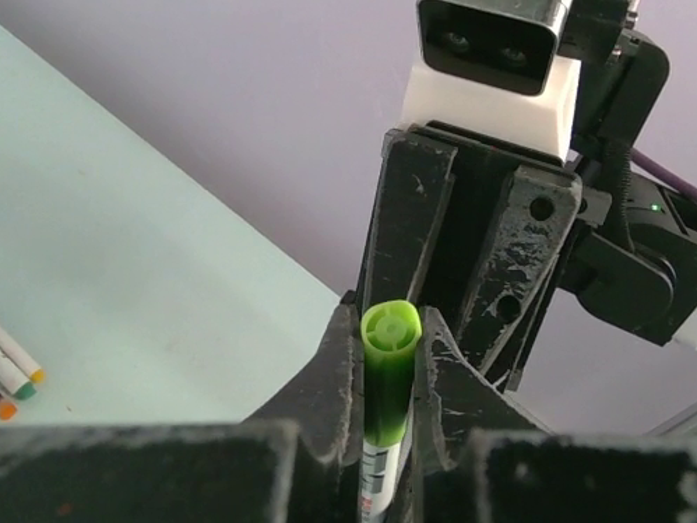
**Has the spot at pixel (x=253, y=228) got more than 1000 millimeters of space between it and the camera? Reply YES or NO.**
NO.

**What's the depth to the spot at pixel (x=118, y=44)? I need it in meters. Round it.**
Looks like 0.68 meters.

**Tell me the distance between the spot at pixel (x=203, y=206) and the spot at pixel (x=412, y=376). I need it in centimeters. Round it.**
Close to 57 centimeters.

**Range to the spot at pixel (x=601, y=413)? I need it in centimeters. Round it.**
Roughly 74 centimeters.

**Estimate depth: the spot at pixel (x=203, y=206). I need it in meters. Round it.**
Looks like 0.66 meters.

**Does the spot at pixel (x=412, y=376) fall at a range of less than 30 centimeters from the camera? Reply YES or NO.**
YES.

